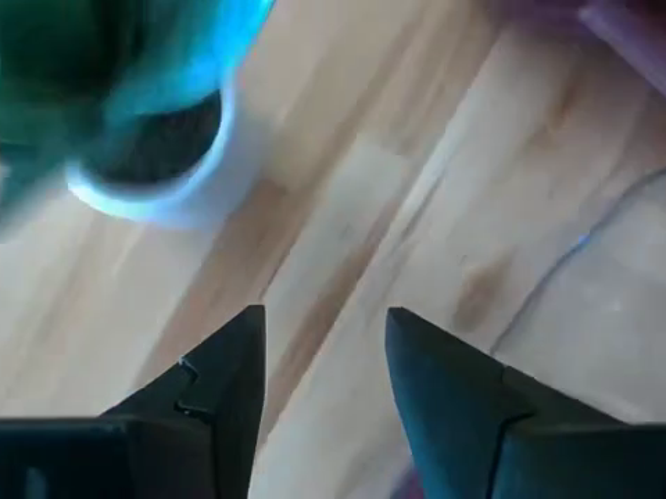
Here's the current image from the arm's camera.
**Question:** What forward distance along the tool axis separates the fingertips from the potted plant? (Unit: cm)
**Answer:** 6.0 cm

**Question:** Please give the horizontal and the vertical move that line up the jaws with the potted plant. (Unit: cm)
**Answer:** Left by 7.9 cm, up by 5.7 cm

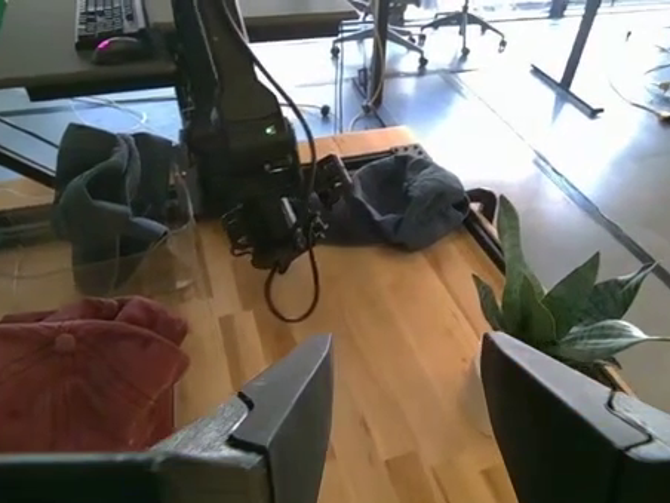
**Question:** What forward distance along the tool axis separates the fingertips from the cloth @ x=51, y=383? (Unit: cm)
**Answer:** 24.7 cm

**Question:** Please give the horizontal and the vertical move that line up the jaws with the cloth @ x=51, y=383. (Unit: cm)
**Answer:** Left by 28.2 cm, down by 17.7 cm

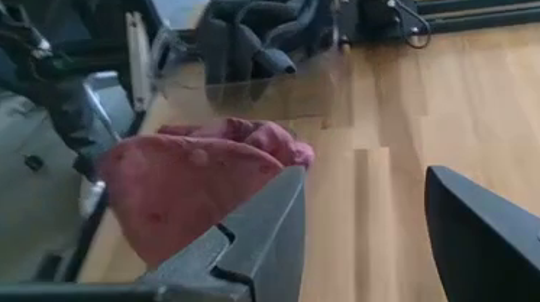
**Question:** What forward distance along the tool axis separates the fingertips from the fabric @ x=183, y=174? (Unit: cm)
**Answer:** 28.7 cm

